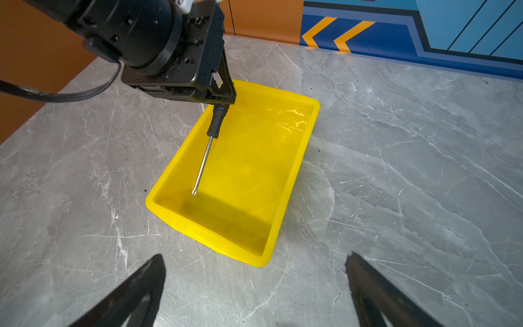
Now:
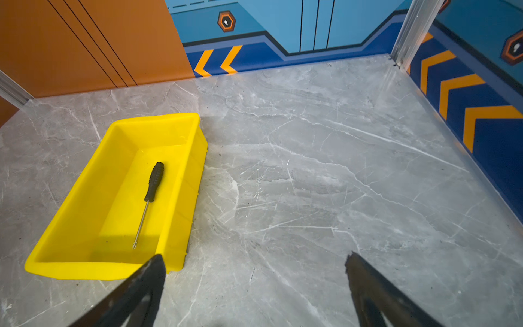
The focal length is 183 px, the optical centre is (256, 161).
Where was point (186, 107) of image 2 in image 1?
[287, 80]
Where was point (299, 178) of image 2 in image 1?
[411, 217]
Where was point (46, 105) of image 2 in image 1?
hidden
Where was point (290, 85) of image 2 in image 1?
[421, 92]
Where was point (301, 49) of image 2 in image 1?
[451, 47]
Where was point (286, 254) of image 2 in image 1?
hidden
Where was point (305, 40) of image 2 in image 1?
[464, 38]
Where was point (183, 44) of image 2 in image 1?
[304, 3]
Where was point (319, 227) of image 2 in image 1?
[426, 286]
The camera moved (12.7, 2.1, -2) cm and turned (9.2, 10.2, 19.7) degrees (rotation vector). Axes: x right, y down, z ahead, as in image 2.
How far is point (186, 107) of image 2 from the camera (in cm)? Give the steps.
Match in image 1: (287, 80)
Lens distortion: small, but non-square pixels can throw off triangulation
Depth ≈ 47.6 cm
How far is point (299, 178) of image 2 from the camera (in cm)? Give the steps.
Match in image 1: (411, 217)
Lens distortion: small
With the camera's turn undone = (411, 217) rotated by (-9.2, -10.2, -19.7) degrees = (380, 194)
Shift in x = 380 − 299 = 81 px
Pixels from centre = 380 − 256 = 124 px
Depth = (focal length × move right − pixels from centre × move ahead) ÷ shift = (183 × 12.7 − 124 × (-2)) ÷ 81 = (2324.1 − (-248)) ÷ 81 = 2572.1 ÷ 81 = 31.8 cm
